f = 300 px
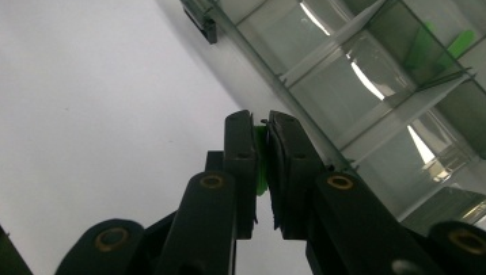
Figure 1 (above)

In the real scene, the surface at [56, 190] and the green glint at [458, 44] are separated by 0.25 m, point to point.
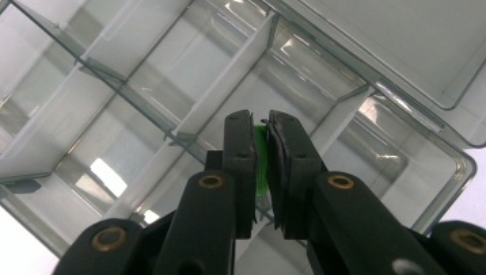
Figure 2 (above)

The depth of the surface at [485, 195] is 0.15 m.
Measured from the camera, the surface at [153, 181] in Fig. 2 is 0.14 m away.
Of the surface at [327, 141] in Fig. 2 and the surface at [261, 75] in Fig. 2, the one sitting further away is the surface at [261, 75] in Fig. 2.
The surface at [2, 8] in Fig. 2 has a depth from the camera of 0.12 m.
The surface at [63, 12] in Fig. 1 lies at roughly 0.18 m from the camera.
